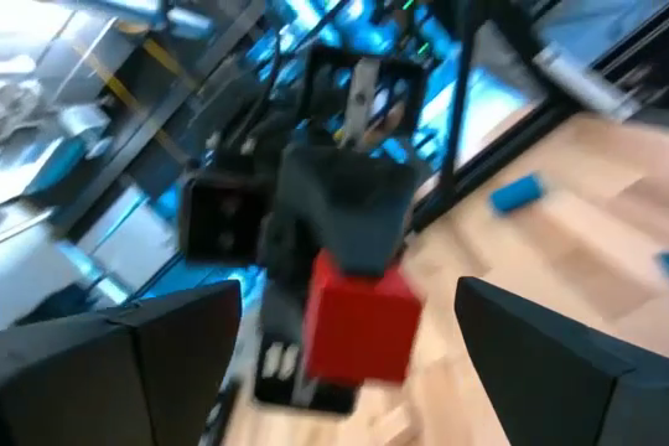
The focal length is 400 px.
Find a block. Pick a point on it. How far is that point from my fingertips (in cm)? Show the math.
Where the fingertips would meet: pixel (346, 297), depth ~ 11.0 cm
Block: pixel (361, 316), depth ~ 11.4 cm
Forward = object depth - fingertip depth = 11.4 - 11.0 = 0.4 cm
Right of the fingertips ~ 0.5 cm
Down from the fingertips ~ 0.6 cm
Distance = sqrt(forward**2 + right**2 + down**2) = sqrt(0.4**2 + 0.5**2 + 0.6**2) = 0.9 cm
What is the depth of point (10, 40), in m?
3.277
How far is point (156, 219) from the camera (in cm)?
457.5
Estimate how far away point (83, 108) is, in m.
4.196
